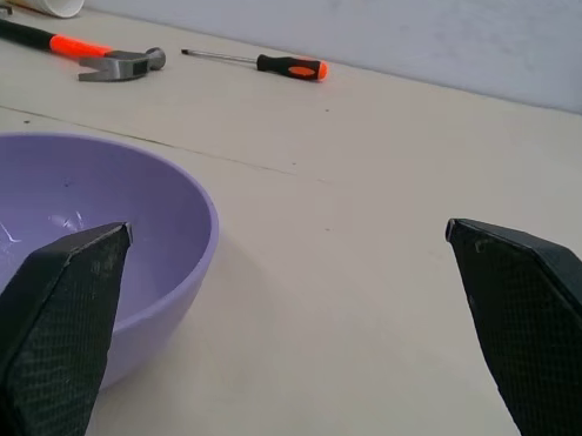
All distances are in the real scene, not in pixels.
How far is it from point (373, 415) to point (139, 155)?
0.487 ft

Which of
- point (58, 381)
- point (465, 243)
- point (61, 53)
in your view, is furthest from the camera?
point (61, 53)

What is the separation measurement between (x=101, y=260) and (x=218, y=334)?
0.389 feet

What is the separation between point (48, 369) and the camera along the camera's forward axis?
63 mm

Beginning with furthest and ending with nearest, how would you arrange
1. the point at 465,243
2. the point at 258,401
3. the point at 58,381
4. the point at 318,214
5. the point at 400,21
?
the point at 400,21 → the point at 318,214 → the point at 258,401 → the point at 465,243 → the point at 58,381

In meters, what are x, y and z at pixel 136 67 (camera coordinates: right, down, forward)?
(-0.153, -0.150, 0.452)

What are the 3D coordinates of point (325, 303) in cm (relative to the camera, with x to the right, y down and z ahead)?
(1.6, 4.1, 22.5)

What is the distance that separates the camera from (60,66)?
1.508 ft

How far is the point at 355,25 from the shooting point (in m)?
0.662

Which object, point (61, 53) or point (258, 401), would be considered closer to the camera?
point (258, 401)

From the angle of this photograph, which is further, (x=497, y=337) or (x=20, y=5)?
(x=20, y=5)

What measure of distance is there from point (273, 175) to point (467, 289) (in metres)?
0.247

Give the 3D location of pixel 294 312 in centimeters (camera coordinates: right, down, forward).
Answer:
(0.2, 4.3, 21.6)

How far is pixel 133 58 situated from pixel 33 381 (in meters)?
0.447

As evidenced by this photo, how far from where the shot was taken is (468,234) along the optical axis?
9.7cm

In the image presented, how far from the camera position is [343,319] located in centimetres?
21.8

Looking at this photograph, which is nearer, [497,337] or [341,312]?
[497,337]

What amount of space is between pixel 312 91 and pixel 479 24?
0.289m

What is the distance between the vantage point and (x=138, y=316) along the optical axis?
122 millimetres

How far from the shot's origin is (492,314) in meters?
0.086

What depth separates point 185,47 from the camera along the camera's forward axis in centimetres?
59.8

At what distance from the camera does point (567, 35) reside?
2.140 feet

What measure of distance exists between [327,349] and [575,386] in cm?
14.0
